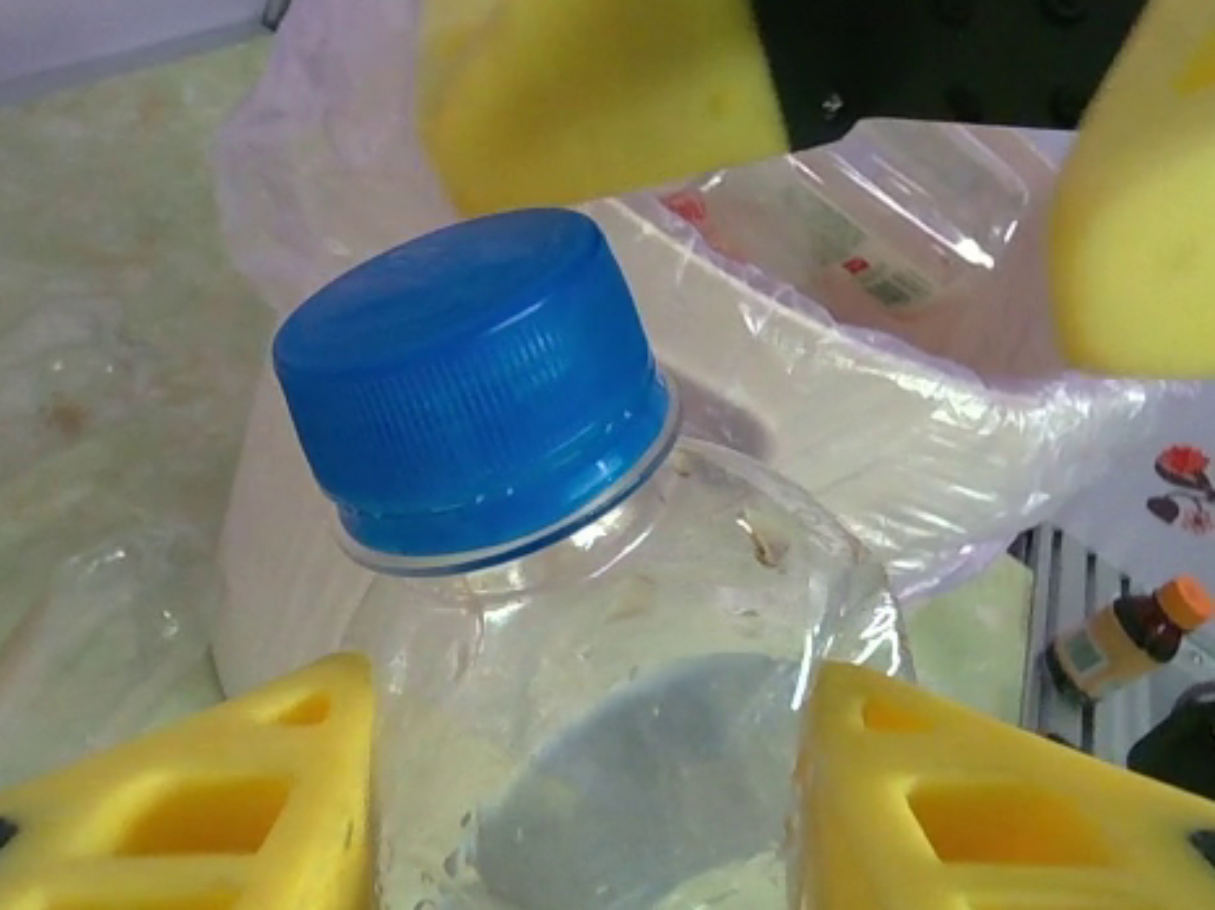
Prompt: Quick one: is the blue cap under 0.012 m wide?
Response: no

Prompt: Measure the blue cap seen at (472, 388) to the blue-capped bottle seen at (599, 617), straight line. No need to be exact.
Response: 0.02 m

